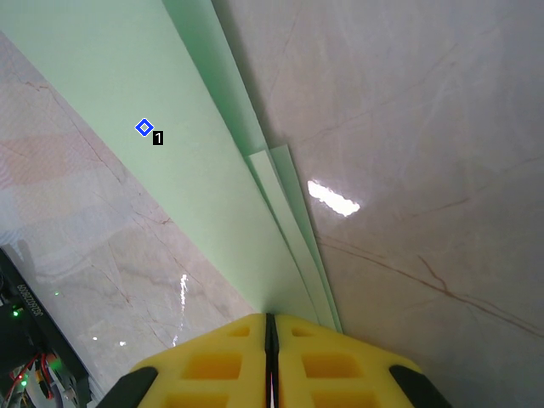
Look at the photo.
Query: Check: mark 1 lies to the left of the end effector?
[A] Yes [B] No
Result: [A]
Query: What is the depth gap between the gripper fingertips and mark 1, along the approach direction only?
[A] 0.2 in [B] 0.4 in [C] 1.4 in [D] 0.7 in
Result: [C]
